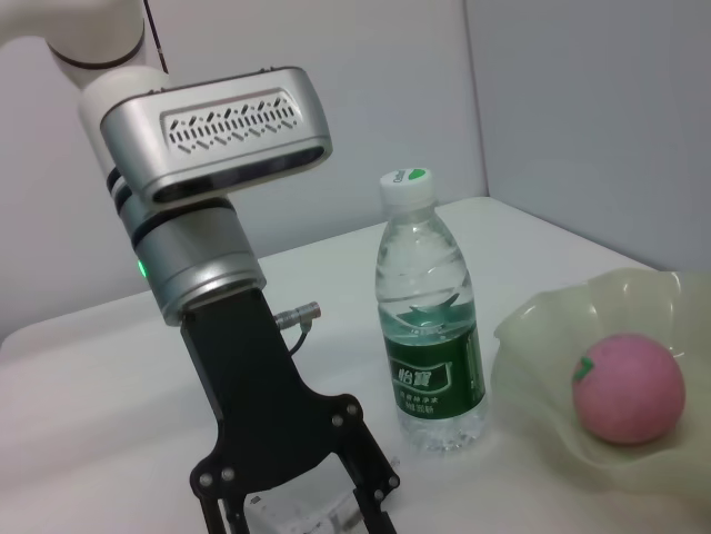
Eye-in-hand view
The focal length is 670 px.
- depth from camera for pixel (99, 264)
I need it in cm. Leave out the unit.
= 78.3
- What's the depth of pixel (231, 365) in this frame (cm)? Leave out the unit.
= 30.8
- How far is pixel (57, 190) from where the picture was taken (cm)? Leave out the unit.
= 74.0
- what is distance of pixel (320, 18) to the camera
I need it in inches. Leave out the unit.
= 30.4
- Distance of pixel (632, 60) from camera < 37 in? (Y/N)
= Y
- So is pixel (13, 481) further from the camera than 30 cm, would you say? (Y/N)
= Y
